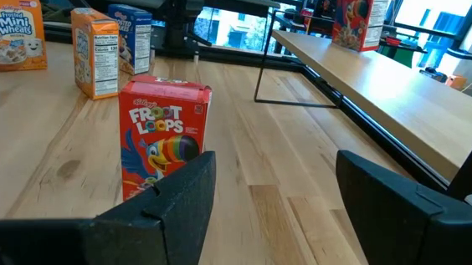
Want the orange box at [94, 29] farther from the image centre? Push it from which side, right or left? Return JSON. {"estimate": "right"}
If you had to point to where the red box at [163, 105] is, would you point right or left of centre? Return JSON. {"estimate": "left"}
